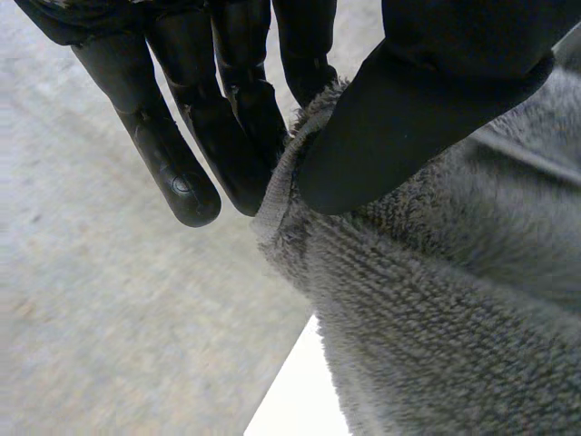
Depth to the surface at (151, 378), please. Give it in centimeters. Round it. 58 centimeters
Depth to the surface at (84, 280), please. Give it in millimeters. 572 millimeters
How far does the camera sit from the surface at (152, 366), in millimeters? 588 millimeters
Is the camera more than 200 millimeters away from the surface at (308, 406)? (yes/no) Yes
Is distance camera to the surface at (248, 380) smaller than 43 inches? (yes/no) Yes
